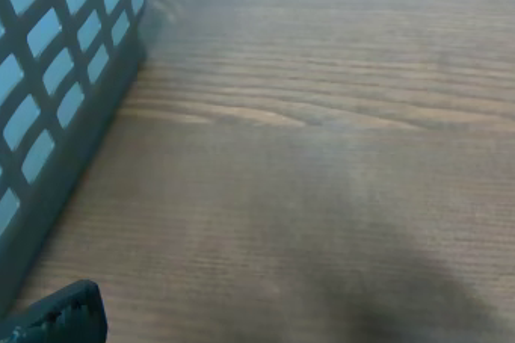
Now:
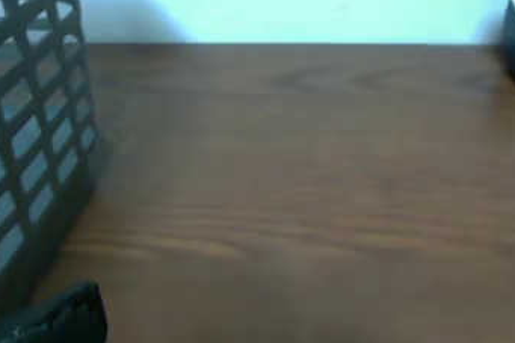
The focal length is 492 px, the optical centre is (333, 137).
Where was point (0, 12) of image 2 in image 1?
out of view
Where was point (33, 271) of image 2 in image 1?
[97, 130]
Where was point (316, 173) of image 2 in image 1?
[369, 46]
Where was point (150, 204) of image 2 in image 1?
[202, 73]
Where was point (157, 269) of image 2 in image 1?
[213, 134]
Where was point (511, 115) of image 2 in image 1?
out of view
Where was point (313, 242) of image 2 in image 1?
[365, 114]
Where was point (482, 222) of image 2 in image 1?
out of view
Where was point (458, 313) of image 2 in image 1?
[511, 187]
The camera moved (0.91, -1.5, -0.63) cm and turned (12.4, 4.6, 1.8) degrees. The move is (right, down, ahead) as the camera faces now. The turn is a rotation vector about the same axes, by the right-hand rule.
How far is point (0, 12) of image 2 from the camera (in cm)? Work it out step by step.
In image 1: out of view, so can't triangulate
Depth by eye ≈ 24.1 cm
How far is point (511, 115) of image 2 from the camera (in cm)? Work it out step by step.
In image 1: out of view, so can't triangulate
Depth by eye ≈ 46.0 cm
